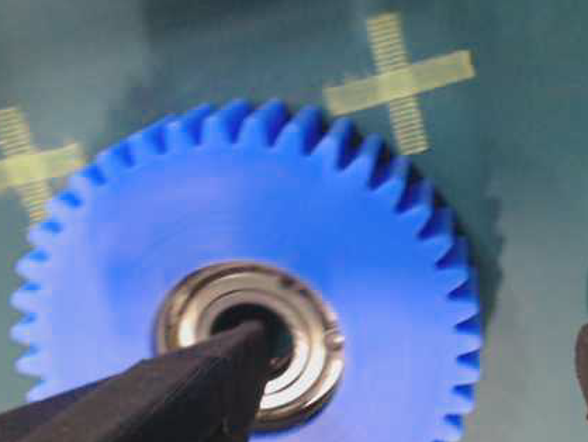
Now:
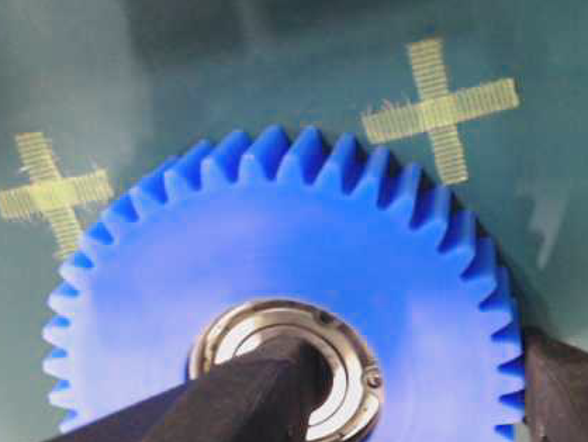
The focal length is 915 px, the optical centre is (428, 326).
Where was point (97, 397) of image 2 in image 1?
[65, 364]
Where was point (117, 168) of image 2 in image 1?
[89, 142]
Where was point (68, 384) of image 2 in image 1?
[36, 351]
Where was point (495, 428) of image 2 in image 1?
[454, 389]
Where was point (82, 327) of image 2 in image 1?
[49, 292]
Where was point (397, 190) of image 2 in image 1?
[358, 154]
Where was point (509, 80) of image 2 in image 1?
[465, 53]
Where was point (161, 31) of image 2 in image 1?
[132, 8]
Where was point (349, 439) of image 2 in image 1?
[312, 405]
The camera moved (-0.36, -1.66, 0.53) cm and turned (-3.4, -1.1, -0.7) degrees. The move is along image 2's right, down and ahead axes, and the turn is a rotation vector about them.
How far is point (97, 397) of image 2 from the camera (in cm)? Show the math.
In image 1: (65, 364)
Lens distortion: small
Without the rotation = (65, 364) rotated by (3.4, 1.1, 0.7) degrees = (85, 305)
Shift in y = 305 - 397 = -92 px
Pixels from centre = 305 - 326 = -21 px
Depth = (focal length × move down - pixels from centre × move ahead) / shift = (915 × (-1.66) - (-21) × 0.53) / (-92) = (-1518.9 - (-11.13)) / (-92) = -1507.77 / (-92) = 16.4 cm
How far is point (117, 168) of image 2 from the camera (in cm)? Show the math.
In image 1: (89, 142)
Lens distortion: small
Without the rotation = (89, 142) rotated by (3.4, 1.1, 0.7) degrees = (107, 82)
Shift in y = 82 - 168 = -86 px
Pixels from centre = 82 - 326 = -244 px
Depth = (focal length × move down - pixels from centre × move ahead) / shift = (915 × (-1.66) - (-244) × 0.53) / (-86) = (-1518.9 - (-129.32)) / (-86) = -1389.58 / (-86) = 16.2 cm
